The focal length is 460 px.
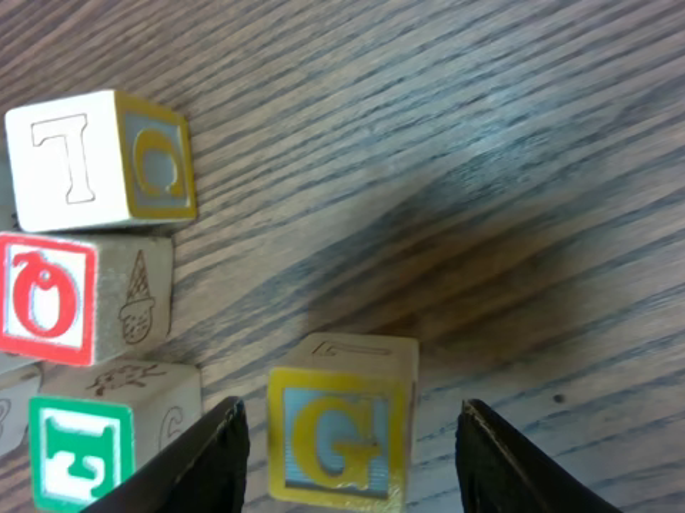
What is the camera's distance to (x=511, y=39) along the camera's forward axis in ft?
0.36

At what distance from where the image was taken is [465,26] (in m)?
0.11

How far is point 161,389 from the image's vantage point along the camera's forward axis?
0.12m

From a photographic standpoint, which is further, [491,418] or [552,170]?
[552,170]

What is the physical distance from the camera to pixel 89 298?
0.11 meters

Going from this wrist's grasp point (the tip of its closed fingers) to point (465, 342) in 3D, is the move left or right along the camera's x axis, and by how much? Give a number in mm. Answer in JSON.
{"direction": "right", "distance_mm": 30}

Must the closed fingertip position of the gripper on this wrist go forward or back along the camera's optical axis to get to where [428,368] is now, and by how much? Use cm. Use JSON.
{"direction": "forward", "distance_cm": 2.5}

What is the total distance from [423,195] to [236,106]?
0.06m

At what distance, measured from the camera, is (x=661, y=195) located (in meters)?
0.10

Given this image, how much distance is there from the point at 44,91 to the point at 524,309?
0.500 ft

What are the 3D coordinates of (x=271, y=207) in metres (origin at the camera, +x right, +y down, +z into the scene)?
(-0.019, -0.013, 0.127)

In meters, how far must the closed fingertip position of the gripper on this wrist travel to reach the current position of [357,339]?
0.03

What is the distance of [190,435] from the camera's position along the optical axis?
2.96 inches

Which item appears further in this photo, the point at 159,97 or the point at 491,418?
the point at 159,97

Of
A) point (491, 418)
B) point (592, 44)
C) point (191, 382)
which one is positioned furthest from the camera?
point (191, 382)

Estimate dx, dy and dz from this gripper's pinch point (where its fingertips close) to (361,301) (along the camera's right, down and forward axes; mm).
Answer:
(4, -23, 28)

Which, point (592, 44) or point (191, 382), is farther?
point (191, 382)

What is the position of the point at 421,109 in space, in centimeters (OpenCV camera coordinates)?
(2.0, -3.7, 11.5)

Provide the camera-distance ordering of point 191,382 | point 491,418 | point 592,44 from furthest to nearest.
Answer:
point 191,382 → point 592,44 → point 491,418

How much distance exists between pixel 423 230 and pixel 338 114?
37 millimetres

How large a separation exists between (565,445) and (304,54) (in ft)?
0.39

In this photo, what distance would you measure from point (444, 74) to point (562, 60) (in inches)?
1.08

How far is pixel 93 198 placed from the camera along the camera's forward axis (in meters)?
0.10

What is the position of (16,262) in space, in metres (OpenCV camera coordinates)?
(-0.078, 0.002, 0.111)

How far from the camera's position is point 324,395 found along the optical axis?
8.9 cm

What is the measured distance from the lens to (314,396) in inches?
3.54

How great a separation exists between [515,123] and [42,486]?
0.15 metres
